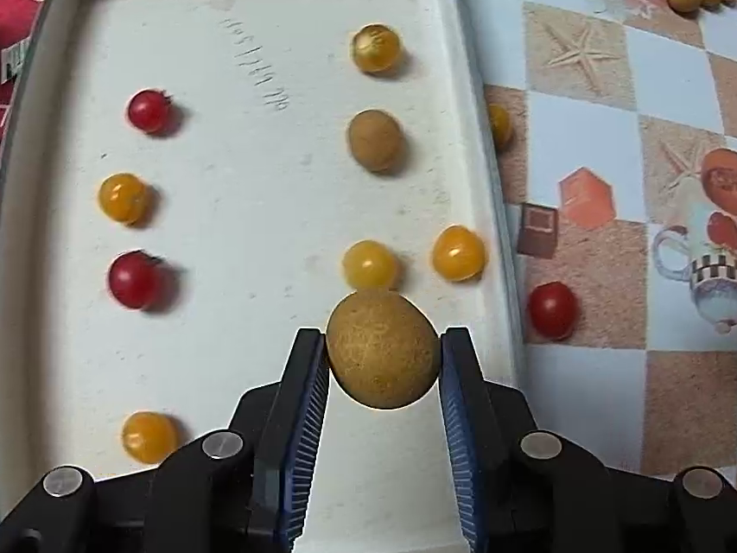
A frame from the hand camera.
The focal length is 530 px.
(1) Which border of the frame, left or right, lies nearest the white tray @ column 231, row 23?
Solution: Left
(2) On which side should I place a label so it stays clear of the white tray @ column 231, row 23, left or right?
Solution: Right
